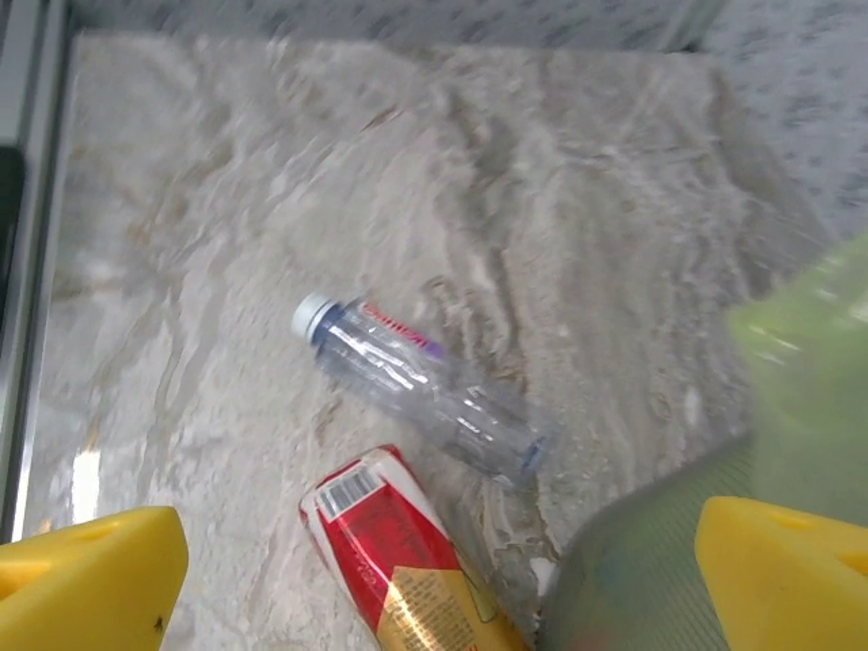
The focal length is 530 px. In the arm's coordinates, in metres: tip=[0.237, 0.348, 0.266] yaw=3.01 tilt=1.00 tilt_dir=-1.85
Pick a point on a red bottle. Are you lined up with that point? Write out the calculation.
Red bottle: at (404, 549)
Where the gripper would land, going straight down: (358, 600)
Offset right in the image: about 0.020 m
Offset up in the image: about 0.022 m
Image right, in the arm's axes = (cos(yaw), sin(yaw)) = (cos(3.01), sin(3.01)) = (-0.991, 0.131)
Image up, in the arm's axes = (-sin(yaw), cos(yaw)) = (-0.131, -0.991)
Move = offset right * image right + offset up * image up = 0.020 * (-0.991, 0.131) + 0.022 * (-0.131, -0.991) = (-0.023, -0.019) m
Goal = tip + move = (0.237, 0.348) + (-0.023, -0.019) = (0.214, 0.329) m
Distance to move = sqrt((-0.023)^2 + (-0.019)^2) = 0.030 m
Lined up (within 0.02 m)? 0.030 >= 0.02, so no
